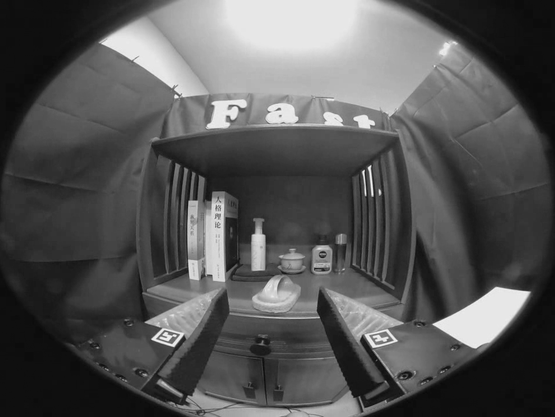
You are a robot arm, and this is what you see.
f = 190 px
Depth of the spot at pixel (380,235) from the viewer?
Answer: The spot at pixel (380,235) has a depth from the camera of 41.7 centimeters.
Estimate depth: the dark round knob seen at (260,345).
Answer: The distance between the camera and the dark round knob seen at (260,345) comes out to 24.9 centimeters.
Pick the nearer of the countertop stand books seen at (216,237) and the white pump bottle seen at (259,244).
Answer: Looking at the countertop stand books seen at (216,237) and the white pump bottle seen at (259,244), the camera sits closer to the countertop stand books.
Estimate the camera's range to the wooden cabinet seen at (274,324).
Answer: The wooden cabinet seen at (274,324) is at a depth of 27.1 centimeters.
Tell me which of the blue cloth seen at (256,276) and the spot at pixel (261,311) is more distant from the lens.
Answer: Measured from the camera, the farther of the blue cloth seen at (256,276) and the spot at pixel (261,311) is the blue cloth seen at (256,276).
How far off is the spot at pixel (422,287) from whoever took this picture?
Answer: Seen from the camera, the spot at pixel (422,287) lies at a depth of 72.1 centimeters.
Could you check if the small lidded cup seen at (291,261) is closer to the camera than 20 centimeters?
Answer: no
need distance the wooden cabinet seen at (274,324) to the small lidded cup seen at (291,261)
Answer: The distance from the wooden cabinet seen at (274,324) to the small lidded cup seen at (291,261) is 28.8 centimeters.
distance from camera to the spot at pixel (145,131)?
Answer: The distance from the camera to the spot at pixel (145,131) is 86.1 centimeters.
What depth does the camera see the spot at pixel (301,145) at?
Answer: From the lens, the spot at pixel (301,145) is about 42.3 centimeters away.
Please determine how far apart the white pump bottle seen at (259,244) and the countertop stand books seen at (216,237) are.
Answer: The white pump bottle seen at (259,244) and the countertop stand books seen at (216,237) sit about 13.9 centimeters from each other.
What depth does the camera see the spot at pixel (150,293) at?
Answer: Seen from the camera, the spot at pixel (150,293) lies at a depth of 30.8 centimeters.
